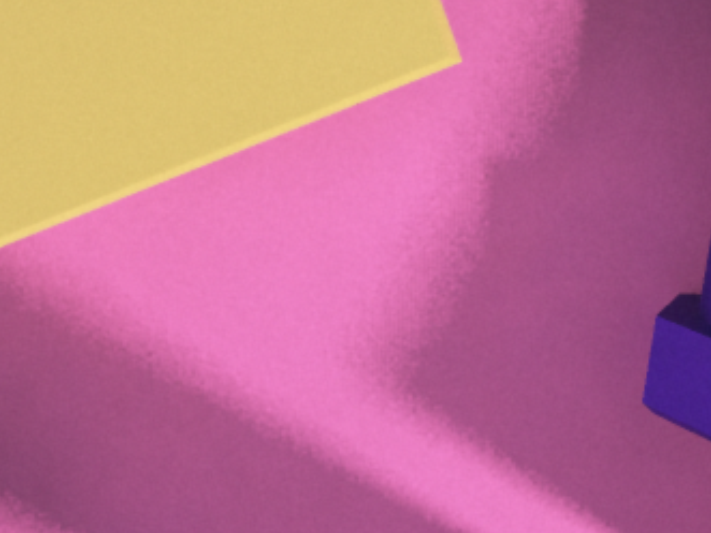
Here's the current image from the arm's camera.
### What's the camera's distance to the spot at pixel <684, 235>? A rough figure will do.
18 cm

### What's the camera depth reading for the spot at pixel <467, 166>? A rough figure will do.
18 cm

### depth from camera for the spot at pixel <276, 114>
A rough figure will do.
13 cm

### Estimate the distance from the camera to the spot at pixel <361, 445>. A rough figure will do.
18 cm

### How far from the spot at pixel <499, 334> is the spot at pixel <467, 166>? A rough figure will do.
2 cm

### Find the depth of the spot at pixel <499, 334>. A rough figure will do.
18 cm

